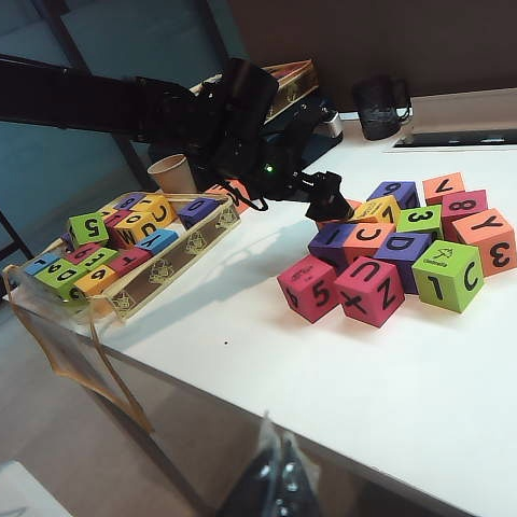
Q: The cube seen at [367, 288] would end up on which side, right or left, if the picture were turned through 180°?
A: left
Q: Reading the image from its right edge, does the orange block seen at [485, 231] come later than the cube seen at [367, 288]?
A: no
